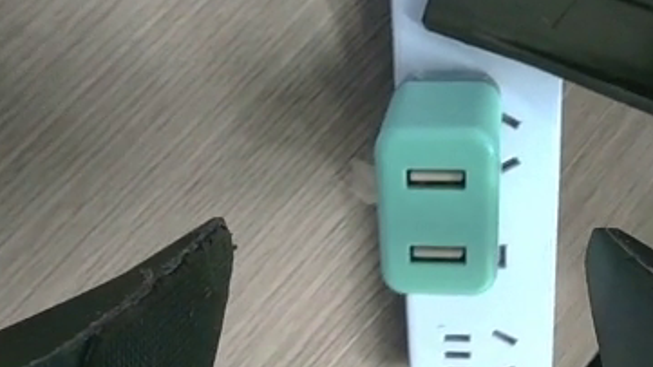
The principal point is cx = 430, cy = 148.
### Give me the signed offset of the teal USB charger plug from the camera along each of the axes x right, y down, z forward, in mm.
(2, -1, 144)

